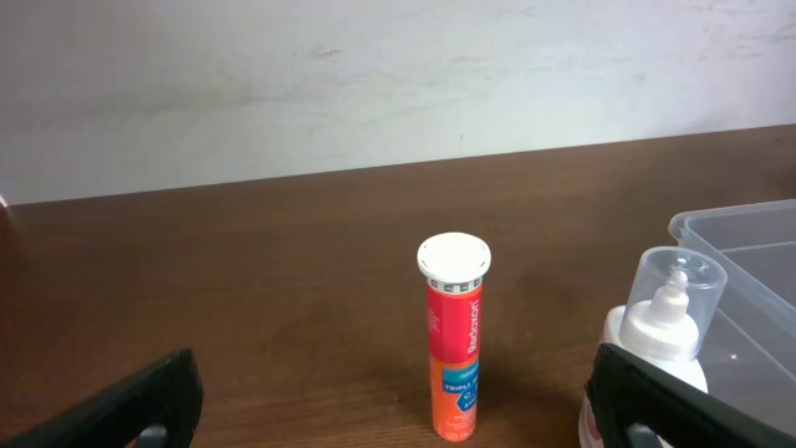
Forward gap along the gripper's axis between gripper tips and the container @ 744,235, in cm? 16.7
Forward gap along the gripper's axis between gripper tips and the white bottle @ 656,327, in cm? 7.6
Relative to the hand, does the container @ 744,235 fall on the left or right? right
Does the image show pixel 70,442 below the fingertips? yes
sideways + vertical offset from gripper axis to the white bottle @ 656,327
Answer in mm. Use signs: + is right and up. (120, -53)
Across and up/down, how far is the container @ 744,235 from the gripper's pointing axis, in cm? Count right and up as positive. (23.1, -5.2)
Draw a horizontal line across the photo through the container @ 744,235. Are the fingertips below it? yes
